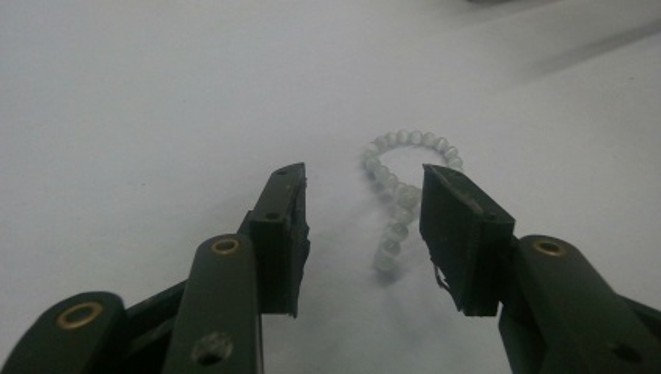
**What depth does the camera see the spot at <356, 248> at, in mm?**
about 122 millimeters

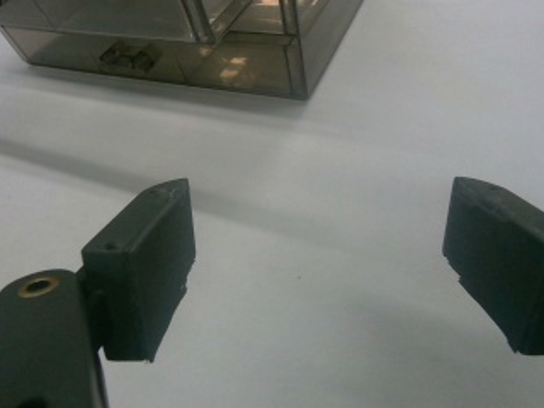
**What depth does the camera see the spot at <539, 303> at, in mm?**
about 67 millimeters

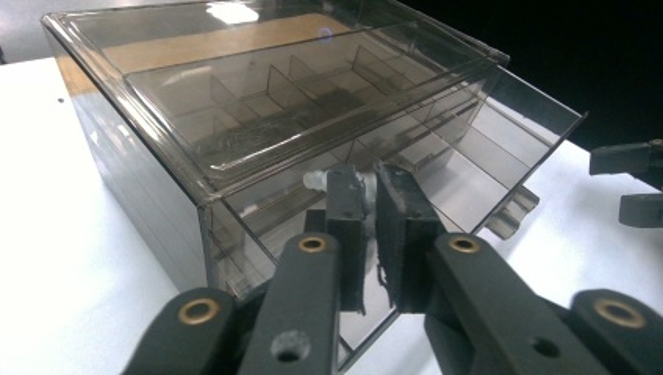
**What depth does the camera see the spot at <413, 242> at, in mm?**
about 79 millimeters

